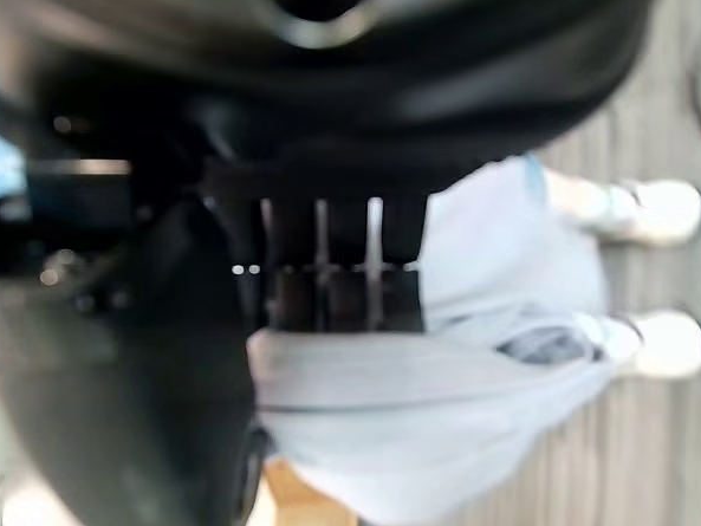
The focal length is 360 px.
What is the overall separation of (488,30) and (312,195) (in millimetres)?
48

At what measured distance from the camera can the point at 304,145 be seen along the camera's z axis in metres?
0.066

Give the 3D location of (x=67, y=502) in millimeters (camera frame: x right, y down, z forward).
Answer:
(-52, 44, 63)

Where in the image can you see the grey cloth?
[440, 404]

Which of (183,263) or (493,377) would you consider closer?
(183,263)

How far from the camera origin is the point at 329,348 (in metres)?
0.110

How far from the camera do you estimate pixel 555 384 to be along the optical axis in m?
0.112

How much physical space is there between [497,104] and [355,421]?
87 mm

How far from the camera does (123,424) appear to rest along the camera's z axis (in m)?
0.065

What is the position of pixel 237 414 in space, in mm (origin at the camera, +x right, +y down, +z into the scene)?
(-27, 36, 84)

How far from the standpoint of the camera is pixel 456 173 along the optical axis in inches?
3.15

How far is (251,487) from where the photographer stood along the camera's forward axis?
9.5 cm

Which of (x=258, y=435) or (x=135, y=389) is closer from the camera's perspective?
(x=135, y=389)

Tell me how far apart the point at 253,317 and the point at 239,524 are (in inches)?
2.26

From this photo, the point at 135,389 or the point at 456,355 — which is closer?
the point at 135,389

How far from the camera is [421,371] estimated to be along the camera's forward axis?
0.107 m

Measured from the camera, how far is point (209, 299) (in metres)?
0.074

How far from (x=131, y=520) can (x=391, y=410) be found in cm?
6.6
